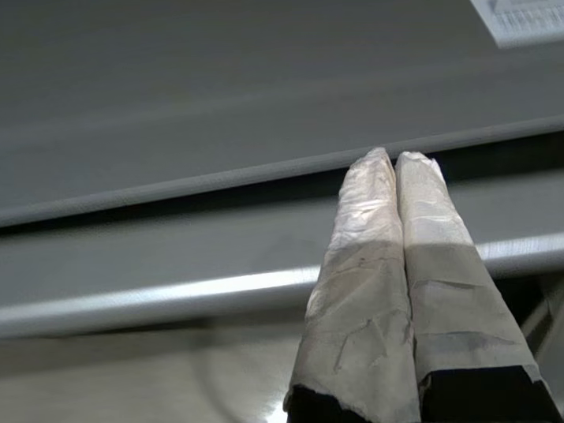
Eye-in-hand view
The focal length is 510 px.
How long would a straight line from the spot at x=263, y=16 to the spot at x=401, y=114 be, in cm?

9.7

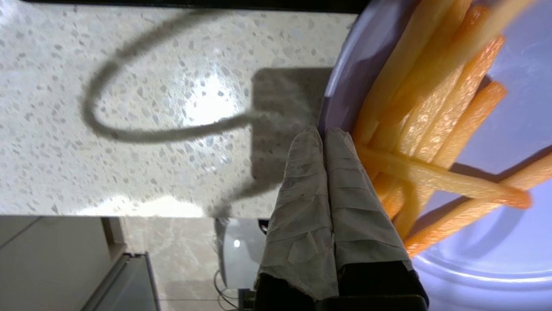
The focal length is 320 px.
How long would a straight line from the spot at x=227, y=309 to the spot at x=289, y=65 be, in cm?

140.7

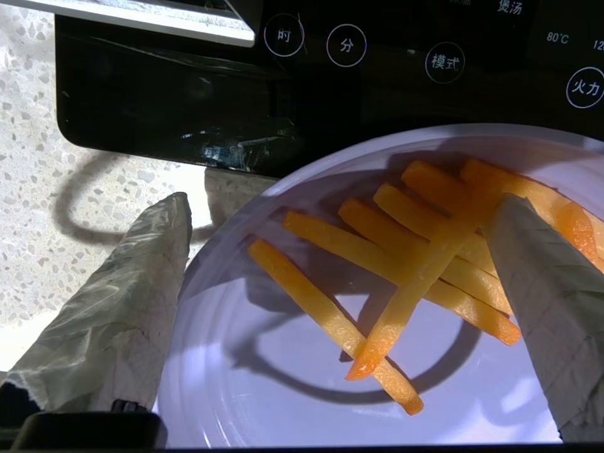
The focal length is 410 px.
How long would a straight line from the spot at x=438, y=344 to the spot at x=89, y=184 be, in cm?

14.5

